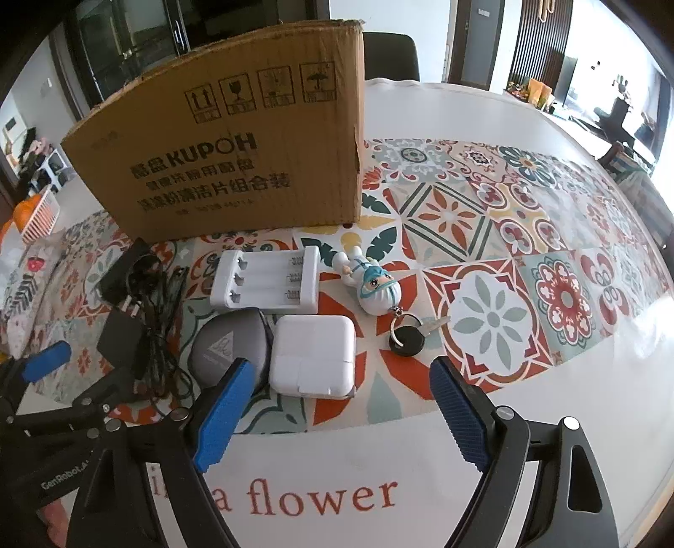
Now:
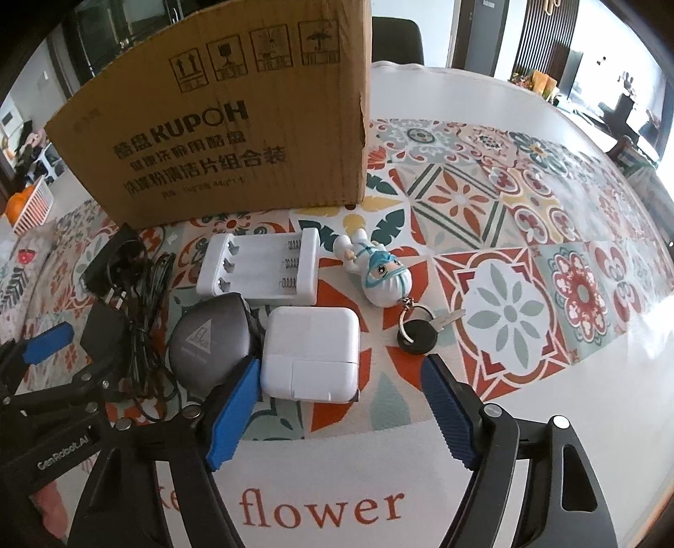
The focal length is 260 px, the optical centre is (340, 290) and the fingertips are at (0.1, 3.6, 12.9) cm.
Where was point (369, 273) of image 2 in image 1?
[363, 286]
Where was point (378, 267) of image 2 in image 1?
[371, 281]
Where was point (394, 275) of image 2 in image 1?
[385, 287]
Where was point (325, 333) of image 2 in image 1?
[325, 337]
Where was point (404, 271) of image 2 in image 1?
[394, 284]
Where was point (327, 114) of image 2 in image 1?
[326, 146]
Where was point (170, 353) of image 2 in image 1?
[191, 360]
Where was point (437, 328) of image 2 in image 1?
[424, 333]
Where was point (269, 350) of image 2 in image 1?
[277, 352]
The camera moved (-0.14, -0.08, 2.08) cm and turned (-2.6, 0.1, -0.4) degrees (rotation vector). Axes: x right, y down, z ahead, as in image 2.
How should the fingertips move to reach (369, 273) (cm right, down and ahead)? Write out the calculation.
In image 1: (363, 286)
Lens distortion: small
With the camera's turn undone = (363, 286) rotated by (2.6, -0.1, 0.4) degrees = (363, 274)
Parallax in x = 363 - 369 = -6 px, too small to triangulate
Estimated depth ≈ 13.5 cm
Right of the camera = (x - centre x) * depth / focal length = (369 - 340) * 13.5 / 260 = 1.5 cm
Down from the camera = (y - centre y) * depth / focal length = (273 - 290) * 13.5 / 260 = -0.9 cm
From the fingertips = (right, down, depth) - fingertips = (1.5, -0.9, 13.5) - (0.1, 3.6, 12.9) = (1.4, -4.5, 0.6) cm
If I closed now, would that point be between the fingertips? no
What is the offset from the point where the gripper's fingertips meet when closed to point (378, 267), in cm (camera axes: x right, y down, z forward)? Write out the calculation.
In image 1: (371, 281)
Lens distortion: small
With the camera's turn undone = (371, 281) rotated by (2.6, -0.1, 0.4) degrees = (371, 269)
Parallax in x = 371 - 378 = -7 px, too small to triangulate
Estimated depth ≈ 13.3 cm
Right of the camera = (x - centre x) * depth / focal length = (378 - 340) * 13.3 / 260 = 1.9 cm
Down from the camera = (y - centre y) * depth / focal length = (267 - 290) * 13.3 / 260 = -1.2 cm
From the fingertips = (right, down, depth) - fingertips = (1.9, -1.2, 13.3) - (0.1, 3.6, 12.9) = (1.8, -4.8, 0.4) cm
If I closed now, would that point be between the fingertips? no
